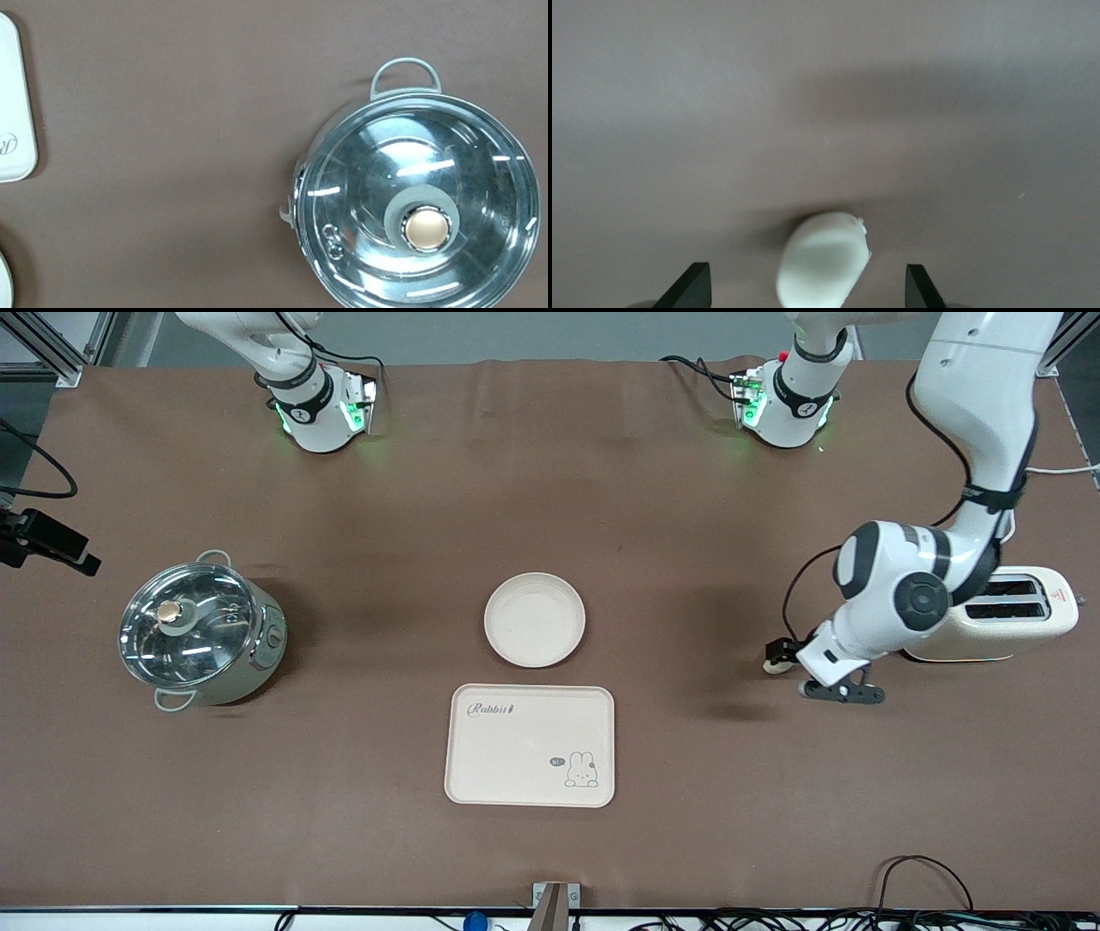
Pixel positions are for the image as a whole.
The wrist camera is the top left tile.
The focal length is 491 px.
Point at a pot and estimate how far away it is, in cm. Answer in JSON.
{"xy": [417, 225], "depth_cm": 43.4}
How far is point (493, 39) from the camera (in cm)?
59.5
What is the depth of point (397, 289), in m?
0.519
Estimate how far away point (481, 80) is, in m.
0.600
